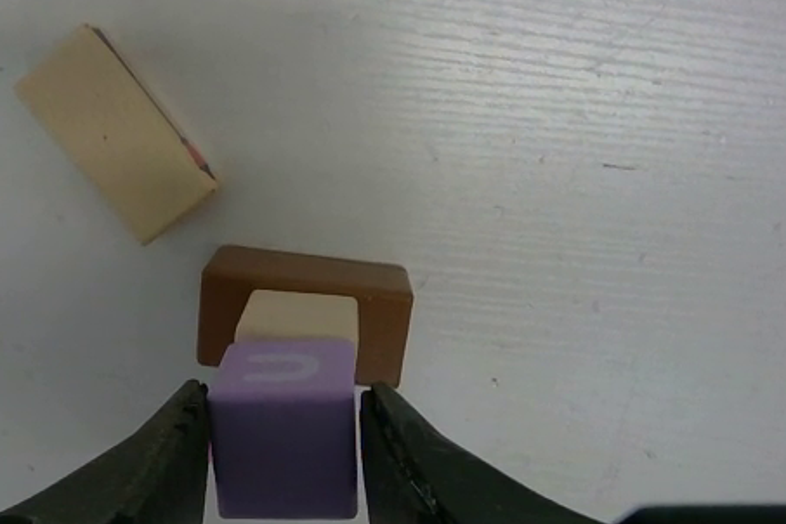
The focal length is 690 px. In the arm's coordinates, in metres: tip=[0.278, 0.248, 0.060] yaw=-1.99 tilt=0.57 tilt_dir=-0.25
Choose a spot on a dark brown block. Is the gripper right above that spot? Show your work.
Dark brown block: at (384, 328)
Where the gripper would land: (283, 394)
Gap right in the picture ~ 0.022 m
Gap up in the picture ~ -0.001 m
Picture right, in the arm's axes = (cos(yaw), sin(yaw)) = (cos(-1.99), sin(-1.99)) = (-0.407, -0.913)
Picture up, in the arm's axes = (-sin(yaw), cos(yaw)) = (0.913, -0.407)
Move = gap right * picture right + gap up * picture up = 0.022 * (-0.407, -0.913) + (-0.001) * (0.913, -0.407) = (-0.010, -0.020) m
Goal = tip + move = (0.278, 0.248) + (-0.010, -0.020) = (0.268, 0.228) m
Distance to move = sqrt((-0.010)**2 + (-0.020)**2) = 0.022 m
Lined up (within 0.02 m)? 0.022 >= 0.02, so no
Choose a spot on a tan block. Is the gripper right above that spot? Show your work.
Tan block: at (115, 131)
Where the gripper would land: (283, 394)
Gap right in the picture ~ -0.055 m
Gap up in the picture ~ 0.053 m
Picture right, in the arm's axes = (cos(yaw), sin(yaw)) = (cos(-1.99), sin(-1.99)) = (-0.407, -0.913)
Picture up, in the arm's axes = (-sin(yaw), cos(yaw)) = (0.913, -0.407)
Move = gap right * picture right + gap up * picture up = -0.055 * (-0.407, -0.913) + 0.053 * (0.913, -0.407) = (0.071, 0.029) m
Goal = tip + move = (0.278, 0.248) + (0.071, 0.029) = (0.349, 0.277) m
Distance to move = sqrt(0.071**2 + 0.029**2) = 0.077 m
Lined up (within 0.02 m)? 0.077 >= 0.02, so no
